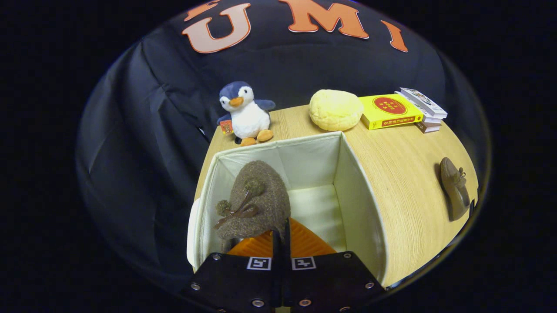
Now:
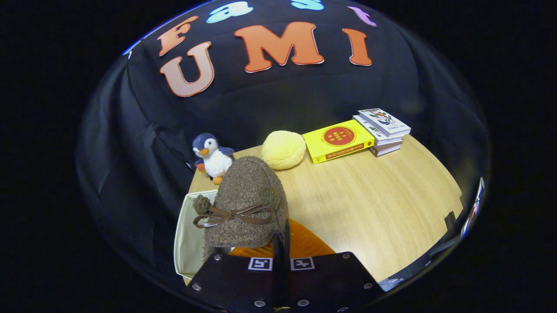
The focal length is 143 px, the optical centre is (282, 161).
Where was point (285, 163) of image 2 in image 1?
[344, 122]
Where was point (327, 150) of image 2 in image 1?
[383, 117]
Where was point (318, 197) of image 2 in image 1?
[383, 166]
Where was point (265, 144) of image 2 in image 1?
[316, 100]
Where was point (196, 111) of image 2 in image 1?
[221, 67]
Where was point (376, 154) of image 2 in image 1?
[423, 131]
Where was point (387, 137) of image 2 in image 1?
[431, 116]
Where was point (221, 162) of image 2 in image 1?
[256, 118]
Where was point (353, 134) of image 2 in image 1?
[403, 106]
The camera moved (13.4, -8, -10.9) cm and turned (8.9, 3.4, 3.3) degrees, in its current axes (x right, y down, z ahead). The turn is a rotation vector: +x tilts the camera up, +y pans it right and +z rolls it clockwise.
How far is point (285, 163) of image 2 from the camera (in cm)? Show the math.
Same point in image 1: (344, 122)
Lens distortion: too large to triangulate
Depth by eye: about 50.0 cm
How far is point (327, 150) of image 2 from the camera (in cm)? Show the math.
Same point in image 1: (383, 117)
Lens distortion: too large to triangulate
Depth by eye: about 51.5 cm
